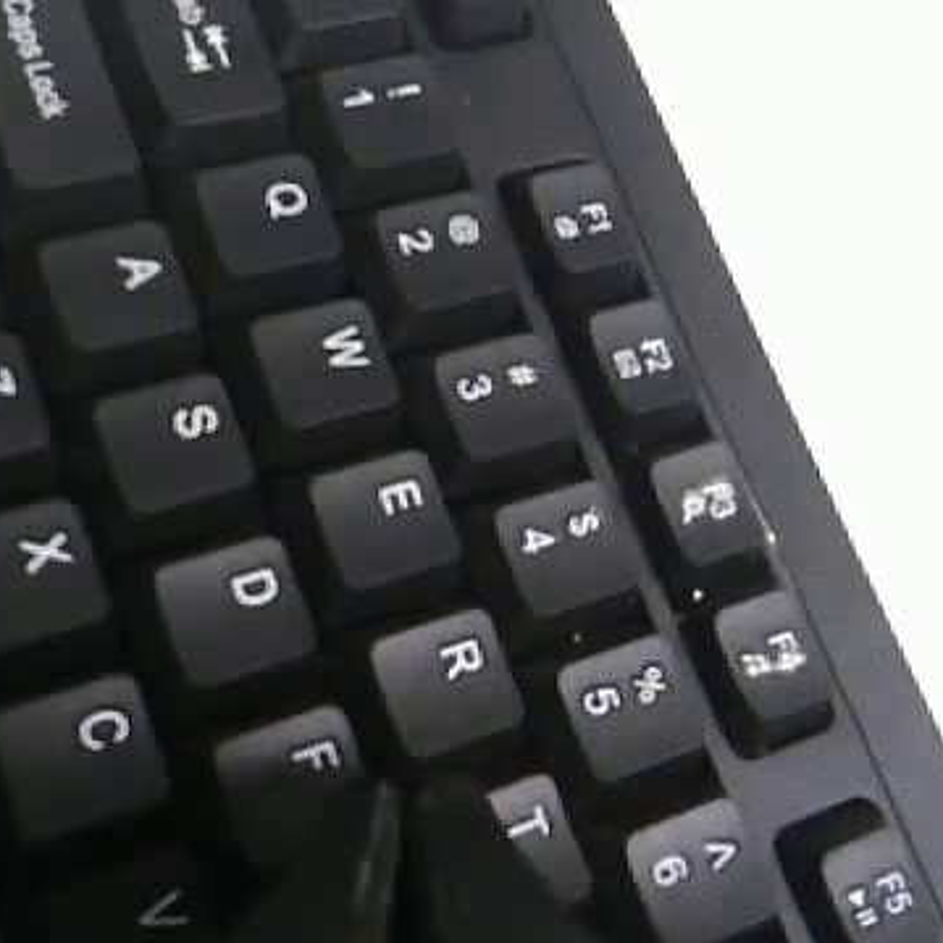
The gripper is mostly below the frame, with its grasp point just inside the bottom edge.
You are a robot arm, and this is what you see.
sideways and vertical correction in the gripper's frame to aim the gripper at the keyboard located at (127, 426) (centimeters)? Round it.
3 centimeters left / 4 centimeters up
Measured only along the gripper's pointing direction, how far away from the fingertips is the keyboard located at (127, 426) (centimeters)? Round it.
3 centimeters
